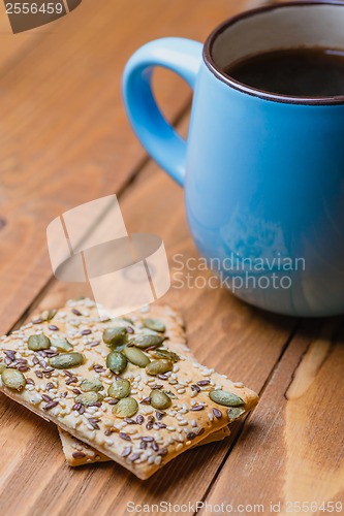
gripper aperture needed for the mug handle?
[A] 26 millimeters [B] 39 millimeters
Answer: [A]
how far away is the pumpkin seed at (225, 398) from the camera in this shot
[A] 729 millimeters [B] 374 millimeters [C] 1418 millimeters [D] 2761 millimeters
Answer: [B]
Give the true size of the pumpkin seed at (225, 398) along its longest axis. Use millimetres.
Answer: 12 millimeters
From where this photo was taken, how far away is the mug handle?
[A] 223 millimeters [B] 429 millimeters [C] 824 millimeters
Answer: [B]
